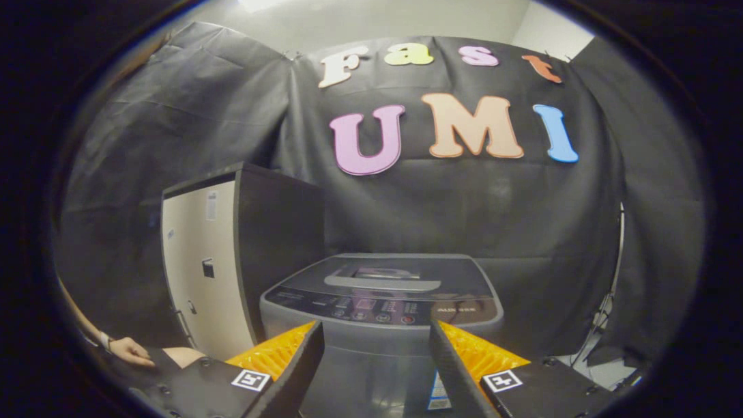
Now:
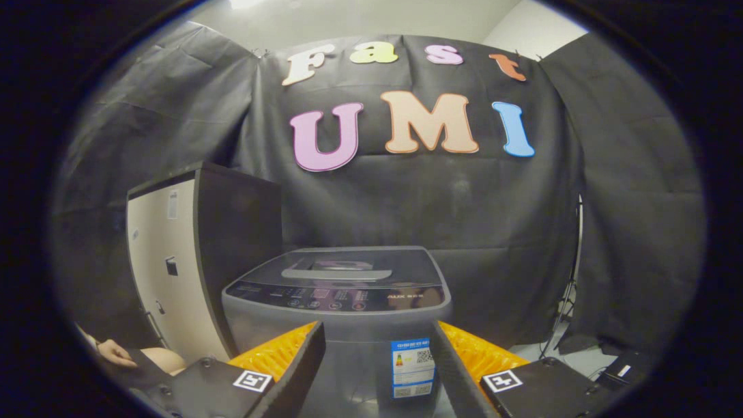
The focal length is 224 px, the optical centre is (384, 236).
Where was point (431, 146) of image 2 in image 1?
[476, 150]
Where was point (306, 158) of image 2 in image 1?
[348, 161]
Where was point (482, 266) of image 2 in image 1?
[525, 276]
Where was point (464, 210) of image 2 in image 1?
[510, 218]
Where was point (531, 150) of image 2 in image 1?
[575, 155]
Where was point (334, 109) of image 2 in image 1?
[375, 112]
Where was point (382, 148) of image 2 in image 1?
[426, 152]
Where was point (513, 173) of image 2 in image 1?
[558, 179]
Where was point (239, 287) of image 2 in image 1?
[279, 293]
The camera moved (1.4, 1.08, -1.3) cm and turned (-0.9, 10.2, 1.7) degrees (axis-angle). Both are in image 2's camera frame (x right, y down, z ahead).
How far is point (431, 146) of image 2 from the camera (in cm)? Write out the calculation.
Same point in image 1: (476, 150)
Lens distortion: too large to triangulate
Depth ≈ 69.1 cm
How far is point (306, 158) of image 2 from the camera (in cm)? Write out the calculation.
Same point in image 1: (348, 161)
Lens distortion: too large to triangulate
Depth ≈ 74.6 cm
